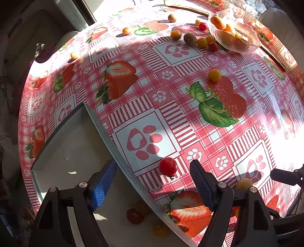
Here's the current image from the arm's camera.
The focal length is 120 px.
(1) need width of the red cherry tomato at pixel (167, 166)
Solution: Something like 0.9 in.
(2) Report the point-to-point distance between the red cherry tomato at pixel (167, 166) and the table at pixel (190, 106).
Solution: approx 3.4 in
